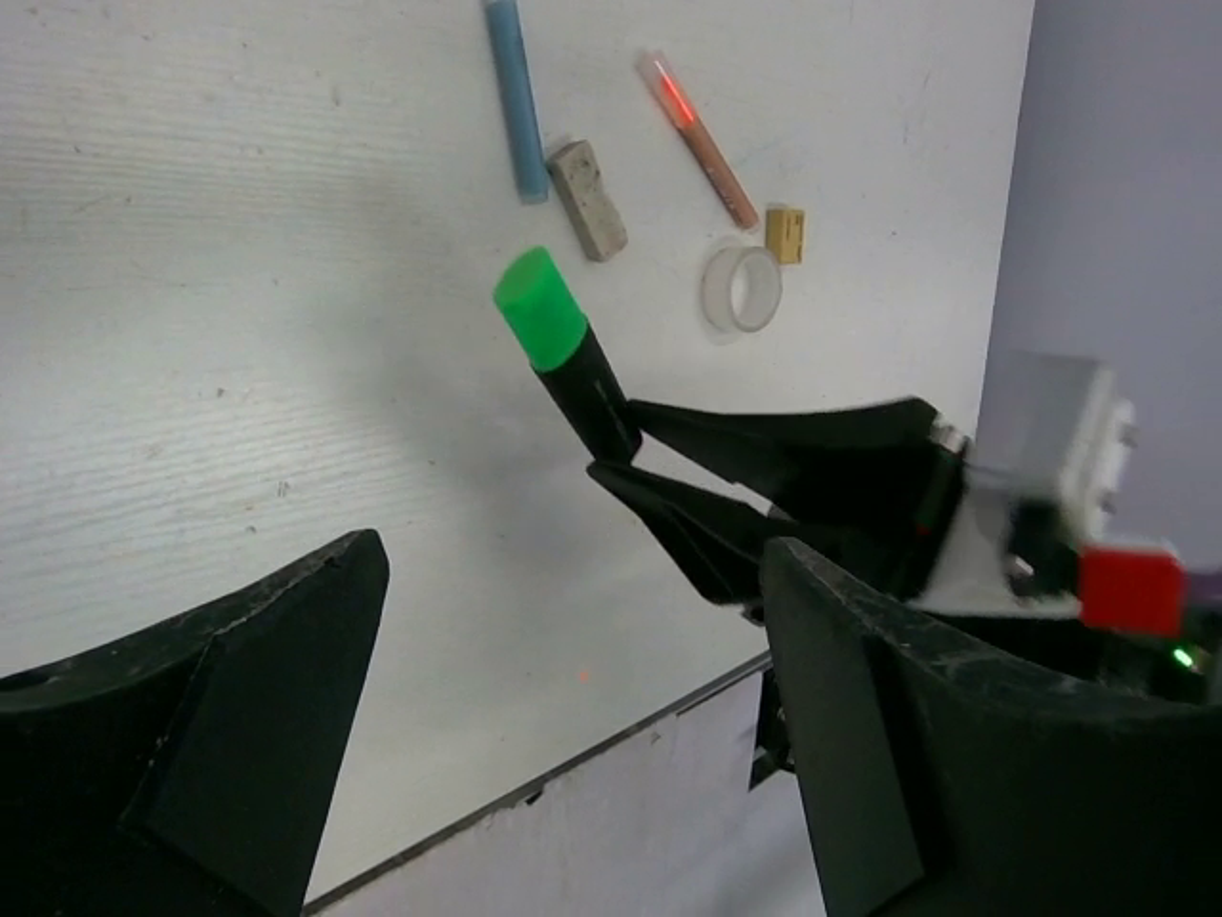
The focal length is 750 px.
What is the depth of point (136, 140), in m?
0.242
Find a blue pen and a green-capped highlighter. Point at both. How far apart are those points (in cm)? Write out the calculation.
Blue pen: pixel (520, 151), depth ≈ 32.9 cm
Green-capped highlighter: pixel (537, 304), depth ≈ 23.6 cm
Gap in the image plane ≈ 8.9 cm
Depth gap = 32.9 − 23.6 = 9.3 cm
Distance = √(gap in the image plane² + depth gap²) = √(8.9² + 9.3²) = 12.9 cm
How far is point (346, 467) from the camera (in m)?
0.315
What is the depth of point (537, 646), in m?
0.410
